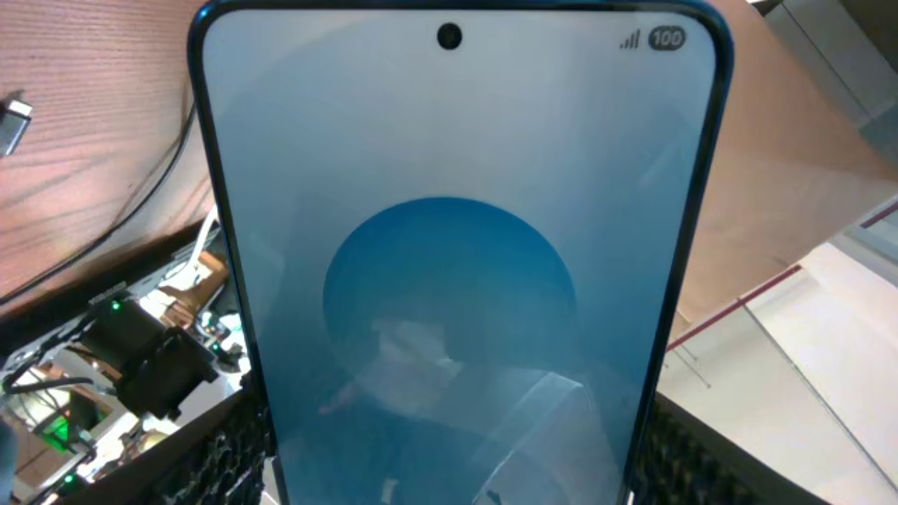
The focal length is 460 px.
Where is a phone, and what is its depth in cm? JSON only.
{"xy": [459, 145], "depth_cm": 7.0}
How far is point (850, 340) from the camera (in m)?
2.098
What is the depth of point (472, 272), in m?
0.079
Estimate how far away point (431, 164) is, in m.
0.072
